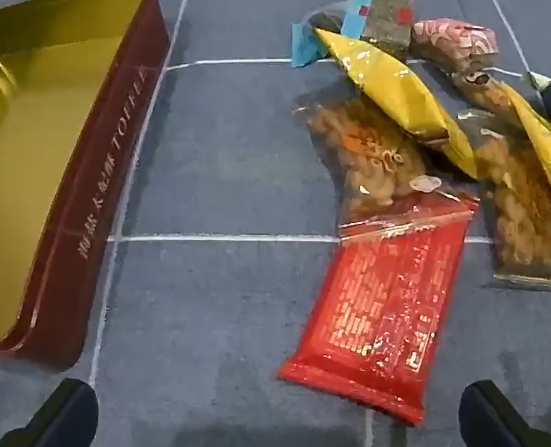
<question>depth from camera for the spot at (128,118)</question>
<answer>9.1 inches or so.</answer>
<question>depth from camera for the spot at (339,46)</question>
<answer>7.7 inches or so.</answer>
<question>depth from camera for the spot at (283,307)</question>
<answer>7.6 inches or so.</answer>
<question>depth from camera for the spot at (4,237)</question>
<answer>8.7 inches or so.</answer>
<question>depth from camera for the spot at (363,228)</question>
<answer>7.5 inches or so.</answer>
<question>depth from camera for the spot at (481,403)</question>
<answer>3.6 inches or so.</answer>
